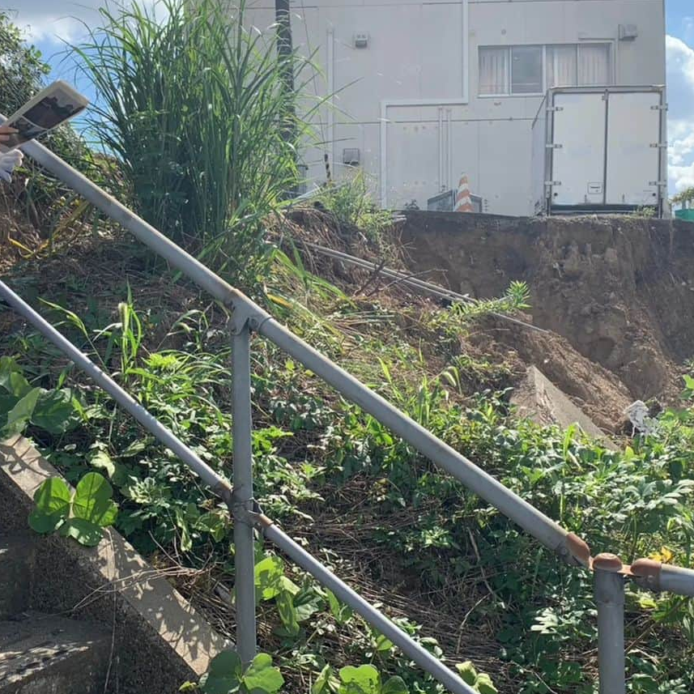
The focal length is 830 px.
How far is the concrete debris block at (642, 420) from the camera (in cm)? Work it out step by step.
Edge pixels: (635, 400), (646, 436)
Physical size ≈ 25.0 cm
Apparent size = sqrt((646 - 635)^2 + (436 - 400)^2) = 38 px
Distance from the camera = focal length * physical size / apparent size = 830 * 25.0 / 38 = 546.1 cm
